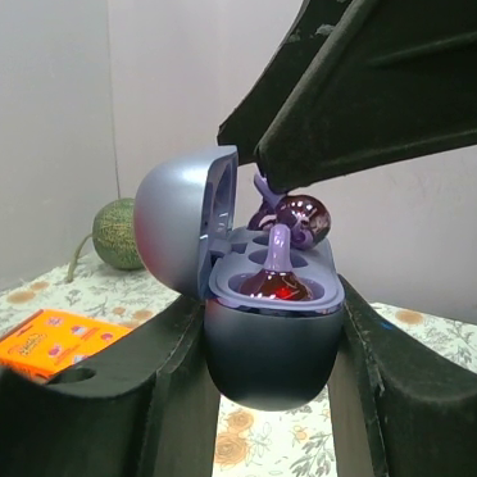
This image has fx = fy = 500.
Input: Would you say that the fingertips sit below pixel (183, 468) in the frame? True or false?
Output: false
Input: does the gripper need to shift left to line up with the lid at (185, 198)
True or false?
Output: true
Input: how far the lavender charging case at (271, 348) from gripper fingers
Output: 6.1 cm
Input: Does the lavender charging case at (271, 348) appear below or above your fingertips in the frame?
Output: below
